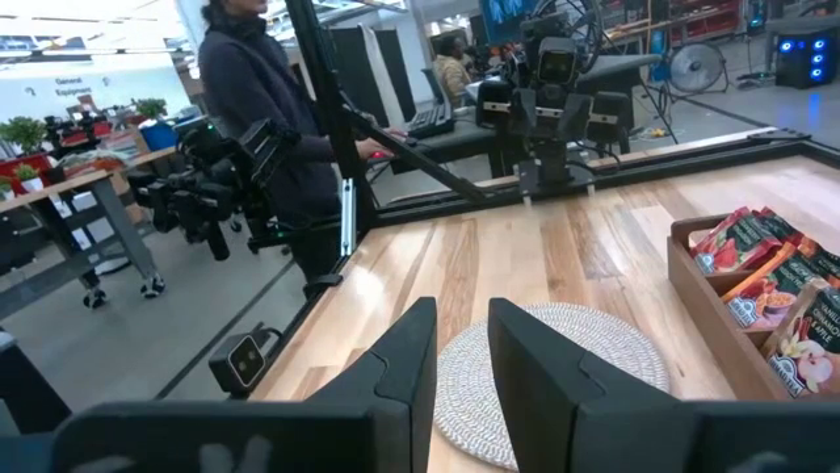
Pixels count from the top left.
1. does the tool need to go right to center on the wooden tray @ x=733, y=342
Yes
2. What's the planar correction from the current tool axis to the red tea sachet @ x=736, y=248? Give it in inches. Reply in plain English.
Move 10.5 in right and 3.2 in down.
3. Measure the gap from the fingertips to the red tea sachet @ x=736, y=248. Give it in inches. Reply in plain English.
That's about 14.7 in.
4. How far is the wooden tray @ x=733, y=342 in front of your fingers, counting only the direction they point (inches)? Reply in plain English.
6.3 in along the approach axis.
